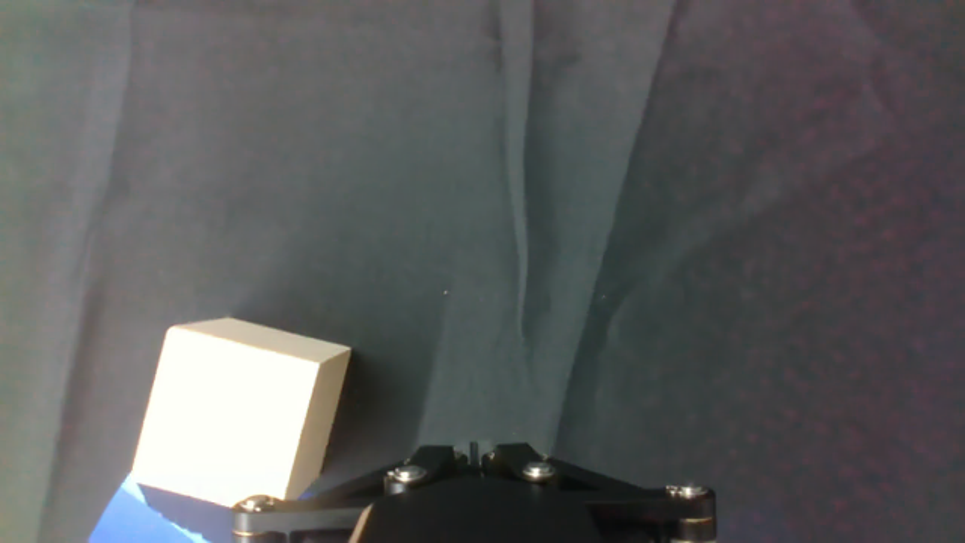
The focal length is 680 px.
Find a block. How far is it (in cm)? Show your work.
Position in the image: (249, 377)
Edge pixels: (218, 503), (262, 325)
Size in the image = √((262 - 218)² + (503 - 325)²) = 183 px
True size ≈ 7.4 cm
Distance from the camera = focal length · true size / size in the image = 680 · 7.4 / 183 = 27.5 cm
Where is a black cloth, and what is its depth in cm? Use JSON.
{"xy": [600, 204], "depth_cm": 31.3}
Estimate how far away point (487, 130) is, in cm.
31.5
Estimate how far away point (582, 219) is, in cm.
31.2
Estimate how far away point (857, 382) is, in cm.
30.7
